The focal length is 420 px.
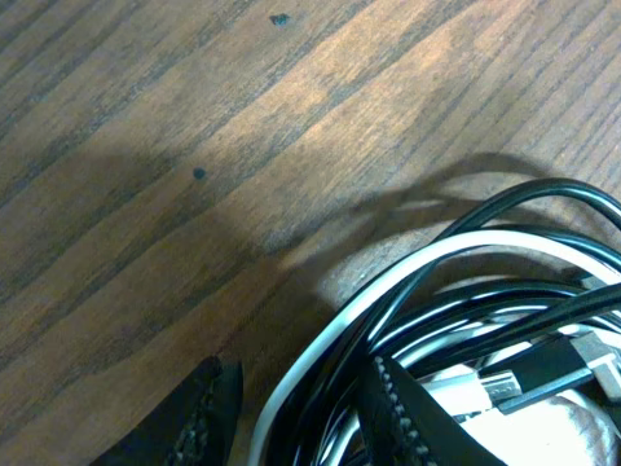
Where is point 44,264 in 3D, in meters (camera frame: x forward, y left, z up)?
(0.097, 0.063, -0.008)

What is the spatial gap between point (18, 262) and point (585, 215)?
14.4 centimetres

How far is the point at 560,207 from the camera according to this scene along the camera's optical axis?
0.113 m

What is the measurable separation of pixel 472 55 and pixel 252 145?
6.2 cm

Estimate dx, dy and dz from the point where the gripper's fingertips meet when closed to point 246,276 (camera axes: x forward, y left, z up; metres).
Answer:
(0.008, 0.012, 0.023)

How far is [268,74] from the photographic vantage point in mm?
103

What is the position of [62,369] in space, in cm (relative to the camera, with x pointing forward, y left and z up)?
(9.8, 5.9, -3.3)

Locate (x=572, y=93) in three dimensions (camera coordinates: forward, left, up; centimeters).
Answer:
(11.3, -7.0, 3.7)

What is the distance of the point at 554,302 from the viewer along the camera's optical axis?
0.098m

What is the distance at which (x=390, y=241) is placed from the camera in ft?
0.353

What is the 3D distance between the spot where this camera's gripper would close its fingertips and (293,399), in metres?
0.004

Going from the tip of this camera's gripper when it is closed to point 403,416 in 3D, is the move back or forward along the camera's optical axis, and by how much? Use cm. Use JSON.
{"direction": "back", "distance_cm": 2.9}

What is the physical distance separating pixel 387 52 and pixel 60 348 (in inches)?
4.26

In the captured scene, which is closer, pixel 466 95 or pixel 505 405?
pixel 505 405

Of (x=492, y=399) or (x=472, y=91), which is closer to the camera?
(x=492, y=399)

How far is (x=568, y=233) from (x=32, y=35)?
0.135 meters

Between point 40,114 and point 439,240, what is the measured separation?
9.7 cm

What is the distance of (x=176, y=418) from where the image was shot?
62mm

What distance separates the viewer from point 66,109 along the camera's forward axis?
97 millimetres

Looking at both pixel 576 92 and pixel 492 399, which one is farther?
pixel 576 92

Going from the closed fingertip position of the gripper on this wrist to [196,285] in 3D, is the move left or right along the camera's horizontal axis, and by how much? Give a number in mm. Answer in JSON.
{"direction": "left", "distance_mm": 24}

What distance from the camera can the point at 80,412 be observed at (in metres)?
0.099

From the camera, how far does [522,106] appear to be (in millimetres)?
111

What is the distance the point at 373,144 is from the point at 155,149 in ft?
0.175

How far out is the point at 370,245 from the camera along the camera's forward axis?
0.351ft
